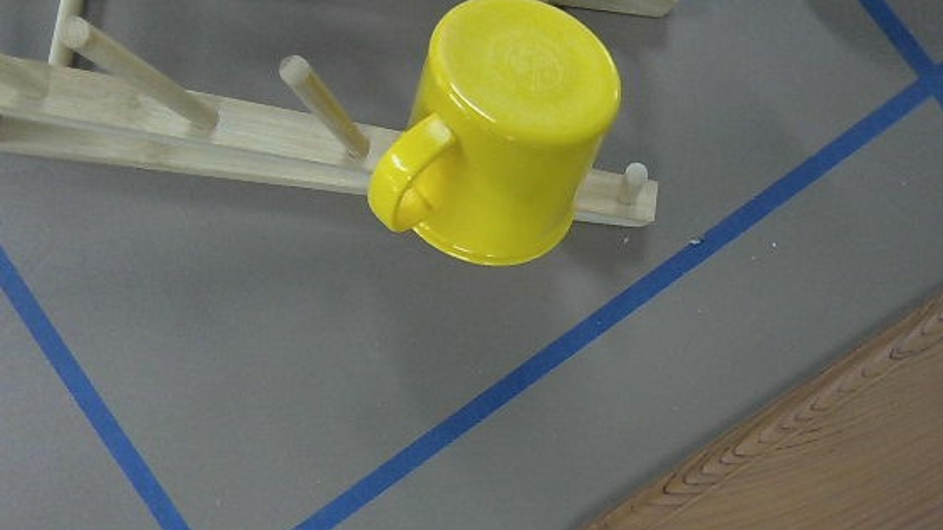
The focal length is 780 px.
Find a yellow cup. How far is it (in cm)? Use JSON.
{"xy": [515, 106], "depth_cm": 24.6}
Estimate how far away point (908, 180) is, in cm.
35.9
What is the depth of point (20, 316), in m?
0.352
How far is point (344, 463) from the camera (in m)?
0.348
